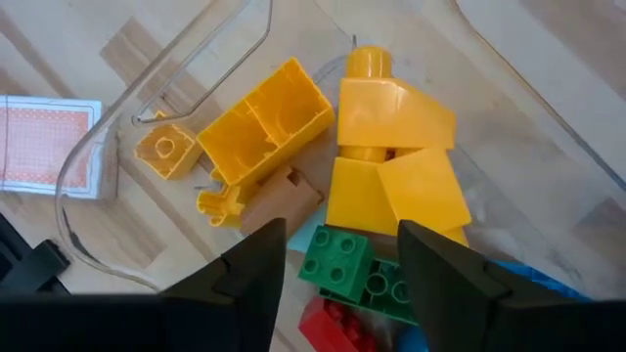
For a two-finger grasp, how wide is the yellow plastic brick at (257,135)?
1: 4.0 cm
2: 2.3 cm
1
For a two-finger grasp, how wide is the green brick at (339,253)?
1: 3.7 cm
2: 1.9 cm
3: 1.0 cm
1
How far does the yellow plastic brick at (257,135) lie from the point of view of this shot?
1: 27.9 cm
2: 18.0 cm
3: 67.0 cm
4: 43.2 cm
2
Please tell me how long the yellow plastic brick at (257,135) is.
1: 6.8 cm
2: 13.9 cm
1
